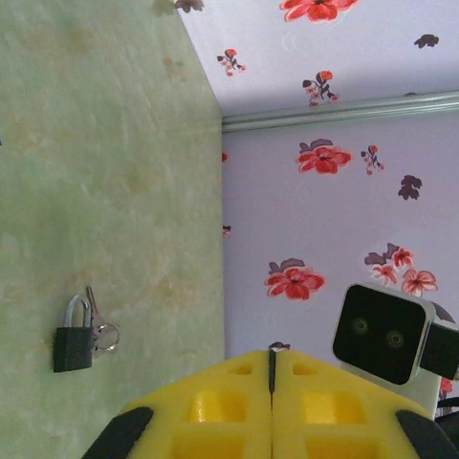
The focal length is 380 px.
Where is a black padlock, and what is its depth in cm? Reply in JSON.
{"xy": [74, 341], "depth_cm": 24.9}
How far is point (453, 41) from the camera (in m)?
0.665
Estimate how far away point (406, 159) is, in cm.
79.9
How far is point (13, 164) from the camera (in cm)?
22.3
